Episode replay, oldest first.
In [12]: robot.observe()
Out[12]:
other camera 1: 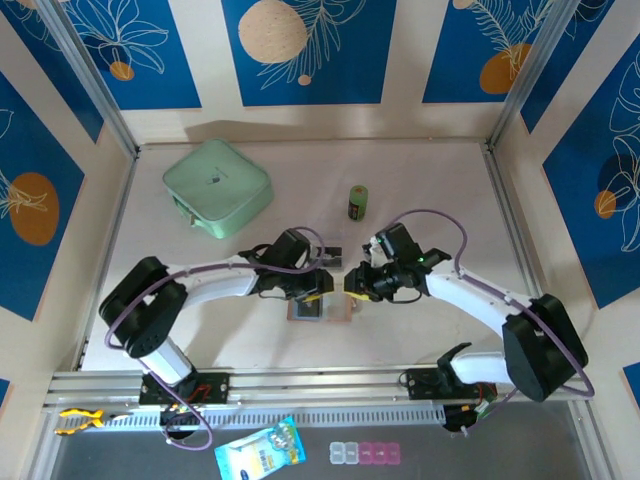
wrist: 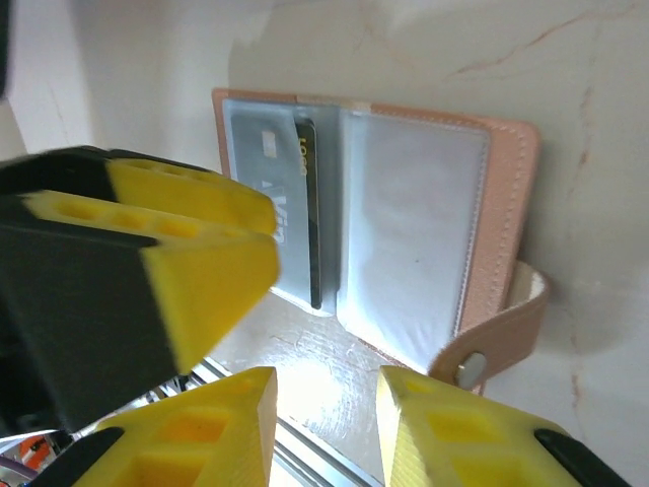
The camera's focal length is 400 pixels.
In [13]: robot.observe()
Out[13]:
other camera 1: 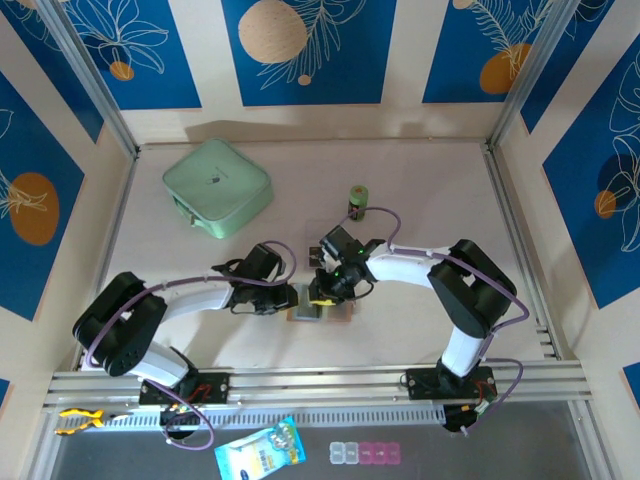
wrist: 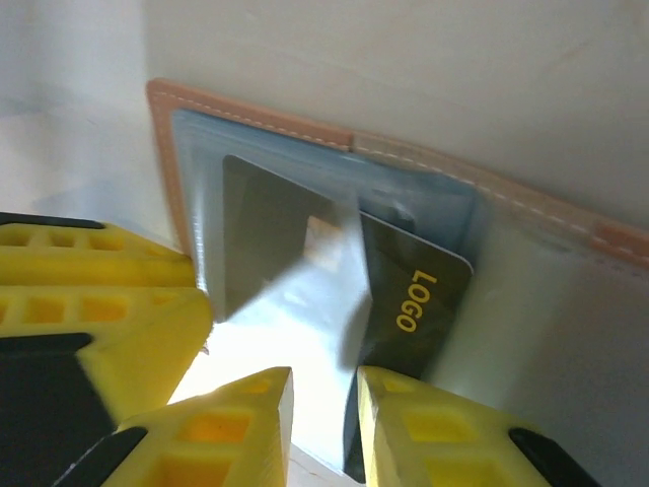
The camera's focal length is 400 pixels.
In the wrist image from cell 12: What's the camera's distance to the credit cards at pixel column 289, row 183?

It's roughly 6.7 inches from the lens.

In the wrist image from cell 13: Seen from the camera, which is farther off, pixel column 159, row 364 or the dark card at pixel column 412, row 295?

Pixel column 159, row 364 is the more distant one.

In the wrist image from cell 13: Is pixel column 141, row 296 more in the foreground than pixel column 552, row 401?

Nope

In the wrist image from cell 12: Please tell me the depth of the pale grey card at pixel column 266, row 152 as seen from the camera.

It's 6.9 inches away.

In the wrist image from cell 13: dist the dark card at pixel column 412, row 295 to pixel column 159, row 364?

They're about 2.6 inches apart.

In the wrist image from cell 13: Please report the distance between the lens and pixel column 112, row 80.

Maybe 4.6 inches.

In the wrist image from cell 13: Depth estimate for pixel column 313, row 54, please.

3.0 inches or so.

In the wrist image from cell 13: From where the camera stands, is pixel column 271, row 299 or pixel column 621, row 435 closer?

Pixel column 621, row 435 sits closer.

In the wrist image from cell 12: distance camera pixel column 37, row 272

Maybe 3.4 inches.

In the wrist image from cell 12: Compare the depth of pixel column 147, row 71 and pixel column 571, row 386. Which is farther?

Pixel column 147, row 71 is deeper.

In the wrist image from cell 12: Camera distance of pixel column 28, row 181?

5.0 inches or so.

